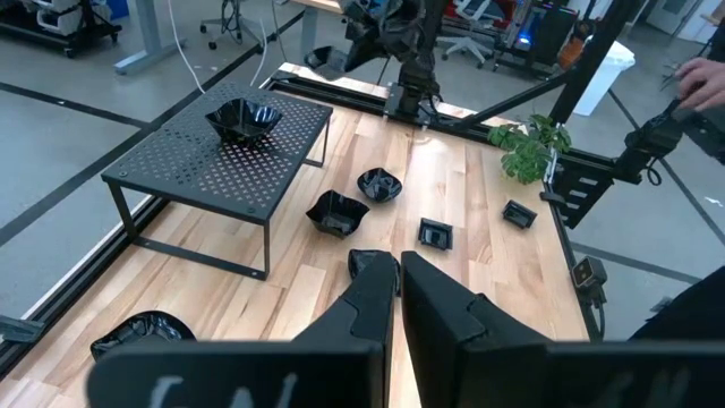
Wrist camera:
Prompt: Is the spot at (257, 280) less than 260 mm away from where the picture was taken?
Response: no

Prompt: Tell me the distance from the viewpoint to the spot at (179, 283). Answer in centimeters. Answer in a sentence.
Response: From the lens, the spot at (179, 283) is about 50.7 cm away.

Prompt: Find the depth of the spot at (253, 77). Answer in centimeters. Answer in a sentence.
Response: Along the camera's viewing axis, the spot at (253, 77) is 270.9 cm out.

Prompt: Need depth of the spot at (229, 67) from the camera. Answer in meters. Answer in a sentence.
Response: In this image, the depth of the spot at (229, 67) is roughly 2.766 m.

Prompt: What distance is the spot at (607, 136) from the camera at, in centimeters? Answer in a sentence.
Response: From the viewpoint of this photo, the spot at (607, 136) is 309.7 cm away.

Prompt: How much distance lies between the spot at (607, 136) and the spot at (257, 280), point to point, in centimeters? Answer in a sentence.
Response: The distance separating the spot at (607, 136) and the spot at (257, 280) is roughly 346.6 cm.

